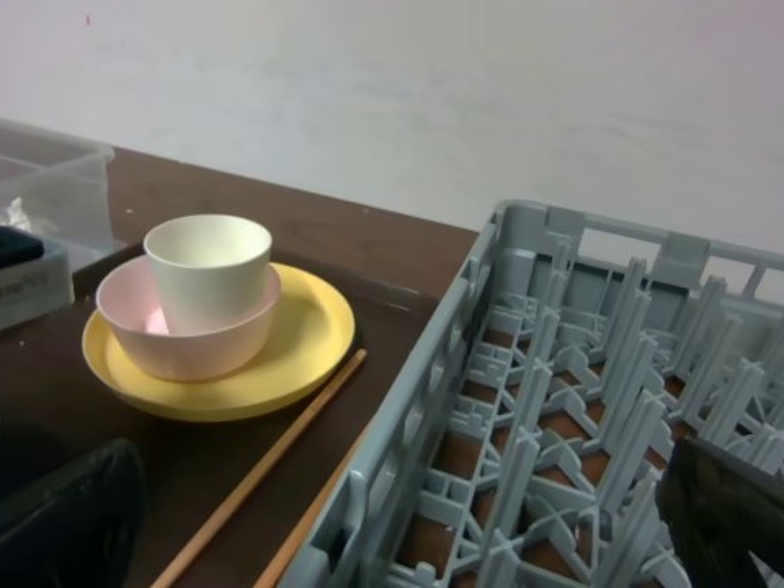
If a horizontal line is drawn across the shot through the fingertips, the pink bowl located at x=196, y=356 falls above it.
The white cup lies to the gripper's left.
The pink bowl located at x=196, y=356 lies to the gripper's left.
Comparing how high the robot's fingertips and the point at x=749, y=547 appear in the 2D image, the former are higher.
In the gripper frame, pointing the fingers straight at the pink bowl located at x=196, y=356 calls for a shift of 12.4 cm to the left and 10.2 cm down.
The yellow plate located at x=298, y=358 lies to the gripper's left.
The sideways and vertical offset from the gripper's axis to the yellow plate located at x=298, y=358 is 7.0 cm to the left and 12.8 cm down.
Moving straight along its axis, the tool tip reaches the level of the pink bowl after 20.9 cm.
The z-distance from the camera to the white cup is 35.5 cm.
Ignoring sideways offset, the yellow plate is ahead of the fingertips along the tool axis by 25.1 cm.
